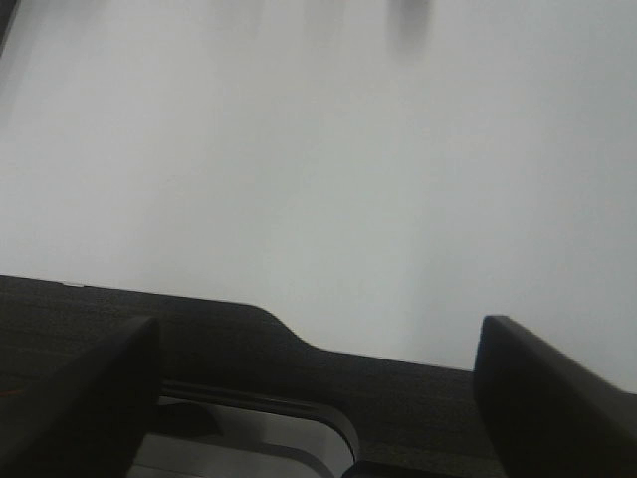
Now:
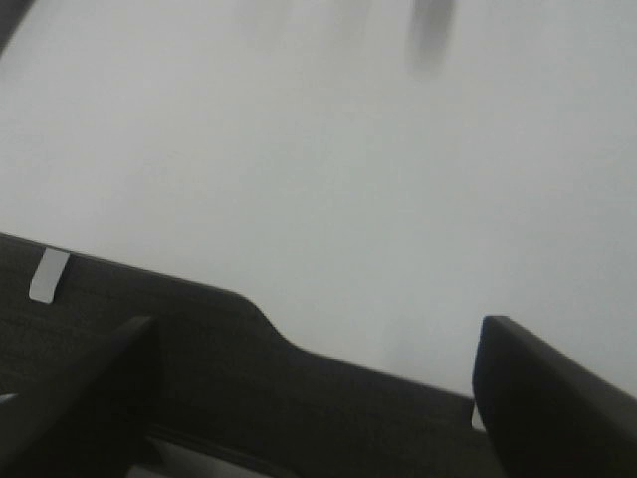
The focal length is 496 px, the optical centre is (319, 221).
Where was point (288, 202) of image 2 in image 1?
[288, 214]
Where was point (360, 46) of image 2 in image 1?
[340, 38]
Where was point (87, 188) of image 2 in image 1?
[96, 222]
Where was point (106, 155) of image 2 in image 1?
[108, 187]
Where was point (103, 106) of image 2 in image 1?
[95, 136]
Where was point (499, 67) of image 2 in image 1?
[484, 44]
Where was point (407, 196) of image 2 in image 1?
[403, 195]
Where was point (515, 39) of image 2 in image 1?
[499, 10]
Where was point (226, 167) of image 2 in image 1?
[224, 186]
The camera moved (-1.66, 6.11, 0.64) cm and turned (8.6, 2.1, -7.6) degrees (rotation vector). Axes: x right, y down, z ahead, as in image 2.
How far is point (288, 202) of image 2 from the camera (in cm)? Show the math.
In image 1: (288, 214)
Lens distortion: small
Without the rotation = (288, 214) rotated by (-8.6, -2.1, 7.6) degrees = (266, 283)
Disparity in y = 283 - 202 = 81 px
Pixels from centre = 283 - 221 = 62 px
Depth = (focal length * move down - pixels from centre * move ahead) / disparity = (496 * 6.11 - 62 * 0.64) / 81 = (3030.56 - 39.68) / 81 = 2990.88 / 81 = 36.9 cm
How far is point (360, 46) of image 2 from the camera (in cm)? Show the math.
In image 1: (340, 38)
Lens distortion: small
Without the rotation = (340, 38) rotated by (-8.6, -2.1, 7.6) degrees = (340, 122)
Disparity in y = 122 - 46 = 76 px
Pixels from centre = 122 - 221 = -99 px
Depth = (focal length * move down - pixels from centre * move ahead) / disparity = (496 * 6.11 - (-99) * 0.64) / 76 = (3030.56 - (-63.36)) / 76 = 3093.92 / 76 = 40.7 cm
